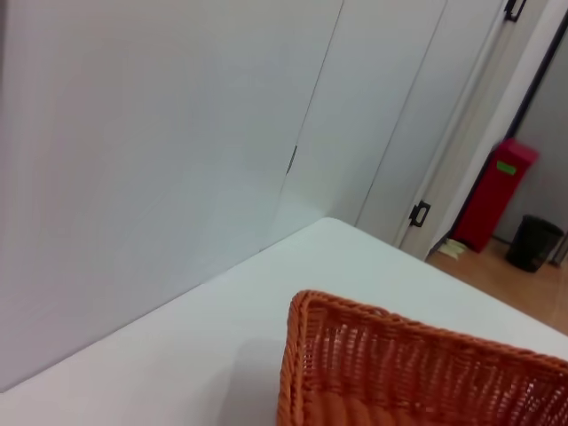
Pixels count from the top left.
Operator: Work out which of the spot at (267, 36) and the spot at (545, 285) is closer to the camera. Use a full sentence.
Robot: Of the spot at (545, 285) and the spot at (267, 36), the one nearer the lens is the spot at (267, 36).
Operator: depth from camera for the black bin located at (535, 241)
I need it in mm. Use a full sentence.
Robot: The z-distance from the camera to the black bin located at (535, 241) is 3309 mm.
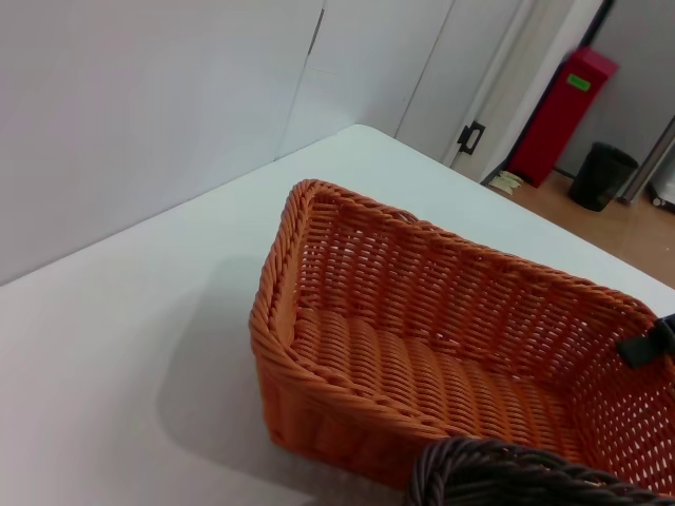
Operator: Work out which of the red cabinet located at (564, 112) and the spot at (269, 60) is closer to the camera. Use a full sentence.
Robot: Of the spot at (269, 60) and the red cabinet located at (564, 112), the one nearer the lens is the spot at (269, 60).
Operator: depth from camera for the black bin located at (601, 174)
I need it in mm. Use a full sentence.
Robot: The z-distance from the camera to the black bin located at (601, 174) is 3304 mm.
